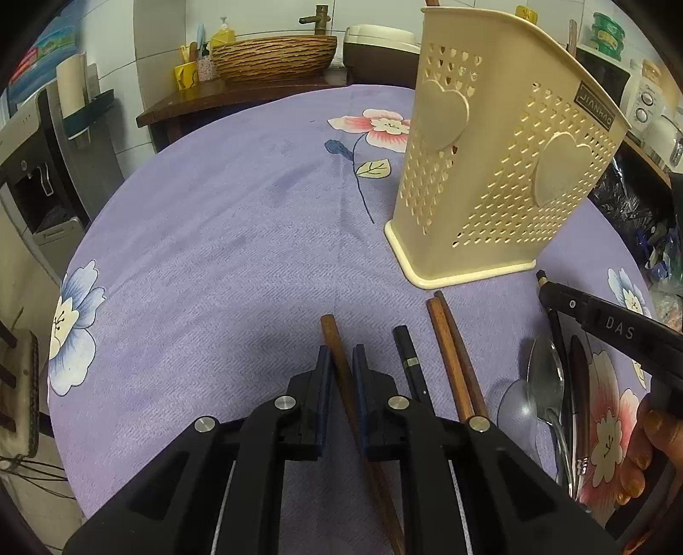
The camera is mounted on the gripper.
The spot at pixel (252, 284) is 0.0 cm above the tabletop.
